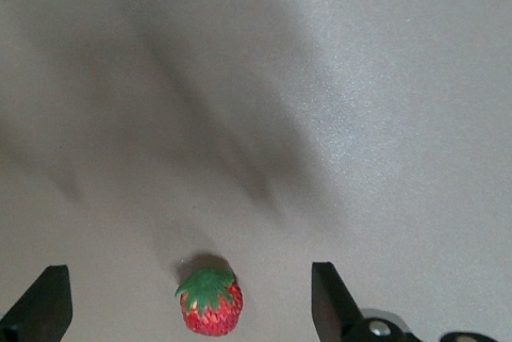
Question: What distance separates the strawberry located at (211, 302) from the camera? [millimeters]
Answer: 185 mm

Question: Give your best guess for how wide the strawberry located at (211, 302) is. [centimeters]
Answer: 2.8 cm

